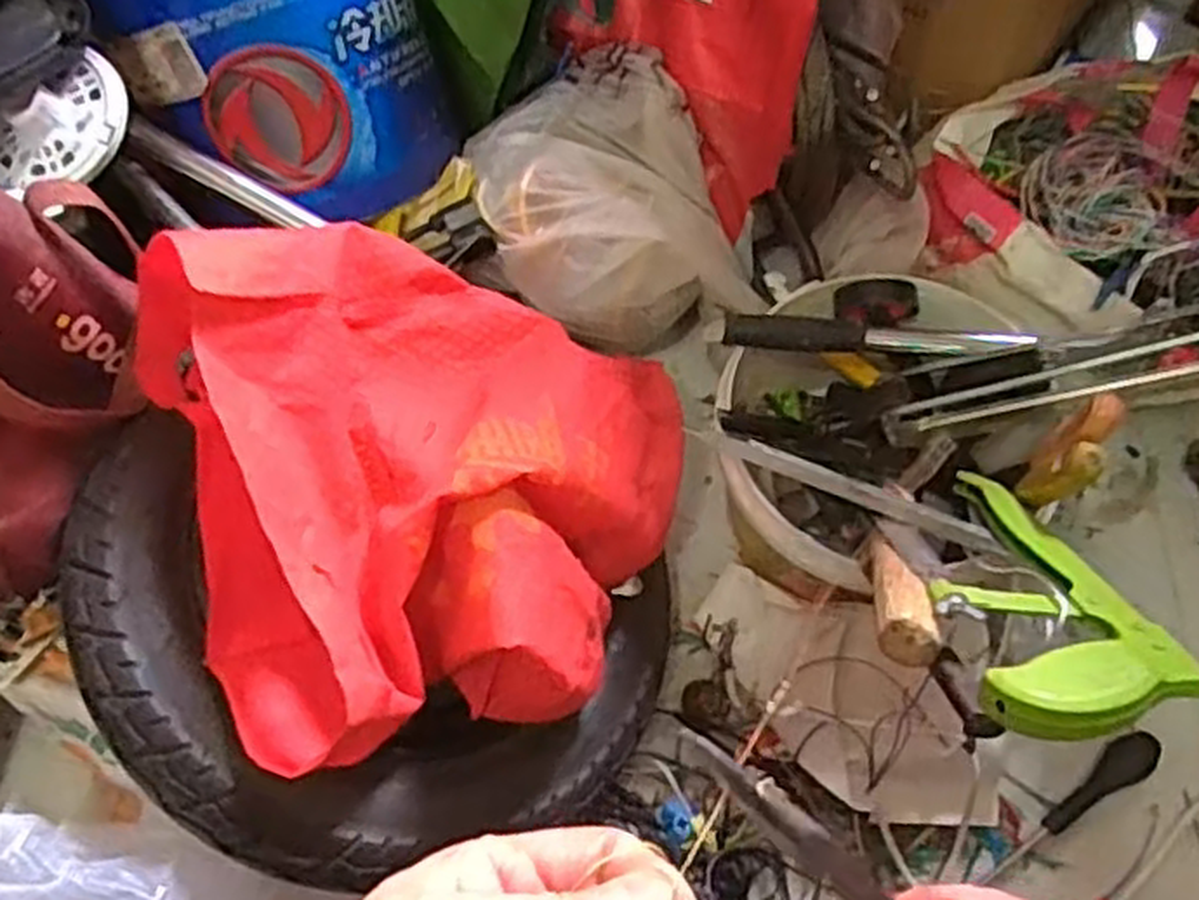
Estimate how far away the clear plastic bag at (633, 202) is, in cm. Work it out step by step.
Endpoints: (548, 83), (665, 348)
Actual span: about 24.1 cm
Span in the image = sqrt((665 - 548)^2 + (348 - 83)^2) = 290 px
Focal length: about 970 px
Depth = focal length * actual span / span in the image = 970 * 24.1 / 290 = 80.6 cm
